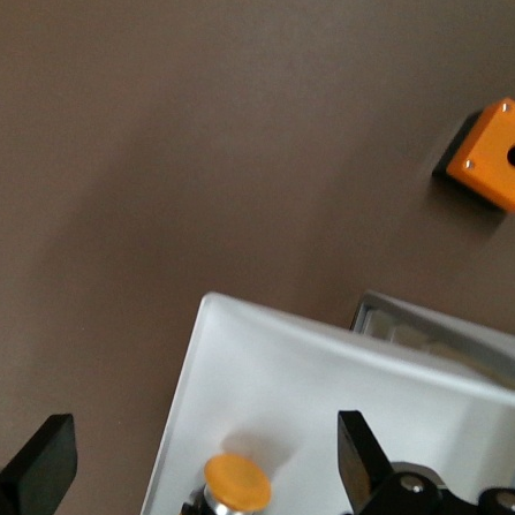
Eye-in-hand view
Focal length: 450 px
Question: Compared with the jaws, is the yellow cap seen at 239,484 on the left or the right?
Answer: Right.

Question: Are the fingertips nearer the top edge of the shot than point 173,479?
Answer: Yes.

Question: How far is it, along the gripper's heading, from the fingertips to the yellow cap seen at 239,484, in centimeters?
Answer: 7.3 cm.

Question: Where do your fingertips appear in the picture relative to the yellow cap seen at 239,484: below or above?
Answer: Above.

